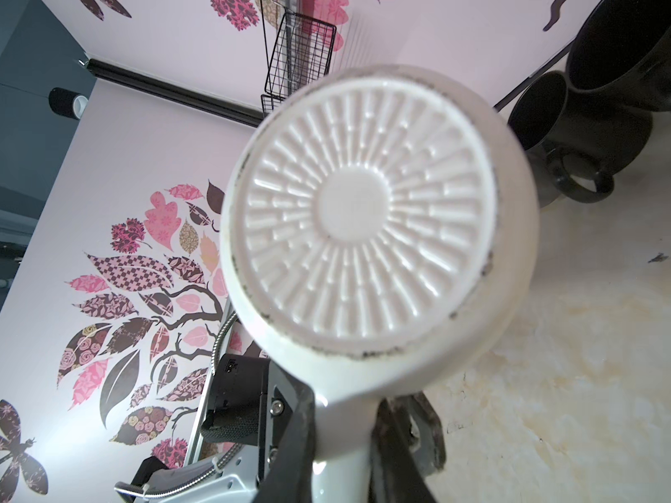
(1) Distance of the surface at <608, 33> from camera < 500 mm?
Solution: yes
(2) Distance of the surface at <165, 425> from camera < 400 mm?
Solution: no
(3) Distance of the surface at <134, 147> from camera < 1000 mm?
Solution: yes
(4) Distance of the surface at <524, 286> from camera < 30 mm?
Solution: no
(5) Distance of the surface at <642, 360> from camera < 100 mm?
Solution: no
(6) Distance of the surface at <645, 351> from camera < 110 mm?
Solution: no
